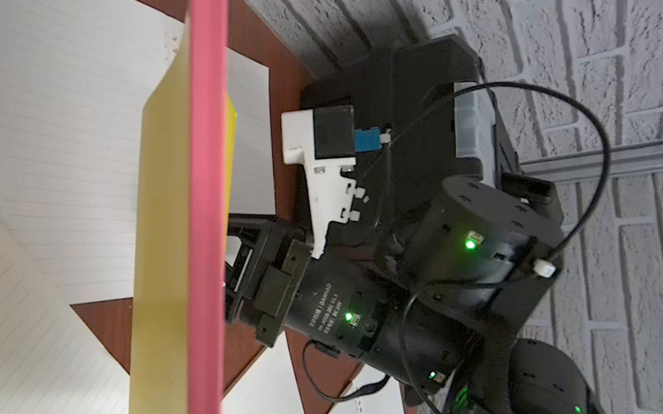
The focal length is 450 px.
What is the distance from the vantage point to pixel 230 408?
0.380m

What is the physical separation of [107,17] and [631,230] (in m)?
0.830

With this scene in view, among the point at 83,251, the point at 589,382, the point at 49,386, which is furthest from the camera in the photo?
the point at 589,382

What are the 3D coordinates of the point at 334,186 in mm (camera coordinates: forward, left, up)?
(328, 2, 13)

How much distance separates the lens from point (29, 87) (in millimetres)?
236

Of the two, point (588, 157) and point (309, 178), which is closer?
point (309, 178)

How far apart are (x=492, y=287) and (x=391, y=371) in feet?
0.277

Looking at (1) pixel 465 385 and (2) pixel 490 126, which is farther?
(2) pixel 490 126

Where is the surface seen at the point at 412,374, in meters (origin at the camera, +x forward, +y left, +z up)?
(0.332, -0.050, -0.108)

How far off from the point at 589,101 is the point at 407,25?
312mm

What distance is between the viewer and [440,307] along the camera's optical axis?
1.072 feet

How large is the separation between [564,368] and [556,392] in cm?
2.0

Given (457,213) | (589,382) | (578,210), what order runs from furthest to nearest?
(578,210) > (589,382) > (457,213)

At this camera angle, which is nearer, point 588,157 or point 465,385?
point 465,385

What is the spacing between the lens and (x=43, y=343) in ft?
0.753

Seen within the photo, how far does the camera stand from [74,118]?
0.264 meters

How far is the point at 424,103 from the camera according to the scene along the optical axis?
48.1 cm

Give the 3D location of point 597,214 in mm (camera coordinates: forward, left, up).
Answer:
(876, -405, -14)

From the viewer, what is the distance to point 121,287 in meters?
0.284

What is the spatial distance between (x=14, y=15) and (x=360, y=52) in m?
0.441

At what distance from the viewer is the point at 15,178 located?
0.735ft

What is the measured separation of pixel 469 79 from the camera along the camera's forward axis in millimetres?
479

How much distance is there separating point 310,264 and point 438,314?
93mm
